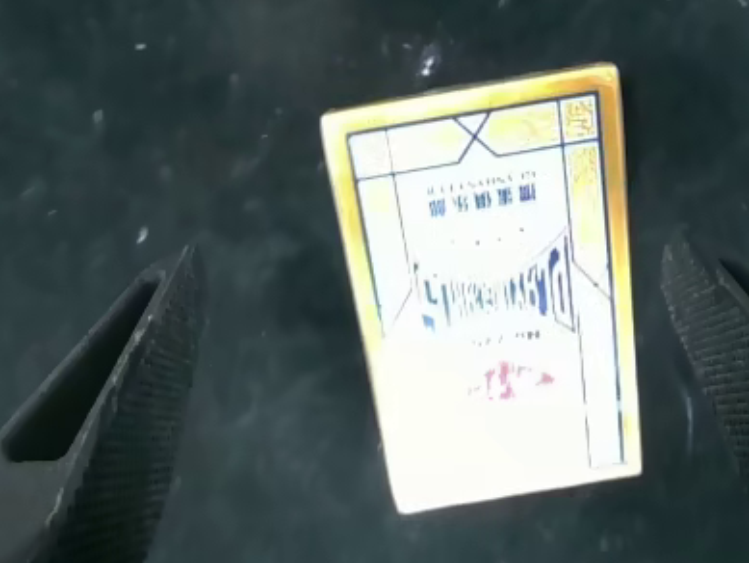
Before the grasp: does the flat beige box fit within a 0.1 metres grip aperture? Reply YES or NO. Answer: YES.
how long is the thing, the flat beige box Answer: About 0.097 metres.
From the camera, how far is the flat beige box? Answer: About 0.138 metres.
